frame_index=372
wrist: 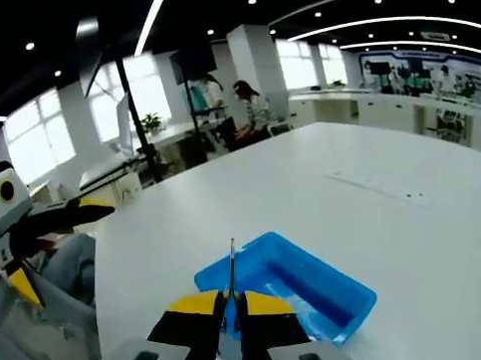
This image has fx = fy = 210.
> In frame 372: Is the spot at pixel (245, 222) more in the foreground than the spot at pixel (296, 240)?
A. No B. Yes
A
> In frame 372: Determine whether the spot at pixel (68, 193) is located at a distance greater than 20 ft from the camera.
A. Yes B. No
B
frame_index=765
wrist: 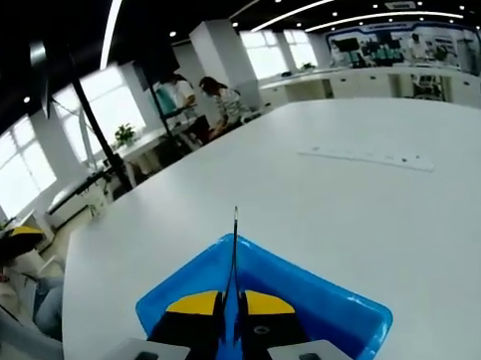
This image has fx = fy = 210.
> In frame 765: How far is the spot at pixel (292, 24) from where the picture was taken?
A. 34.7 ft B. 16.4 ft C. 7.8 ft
B
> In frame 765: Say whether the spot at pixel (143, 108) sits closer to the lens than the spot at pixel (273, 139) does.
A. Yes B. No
B
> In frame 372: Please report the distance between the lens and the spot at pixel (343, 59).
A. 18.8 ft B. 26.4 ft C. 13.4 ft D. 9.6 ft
A
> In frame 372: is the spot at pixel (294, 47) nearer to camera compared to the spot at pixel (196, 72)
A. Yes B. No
B
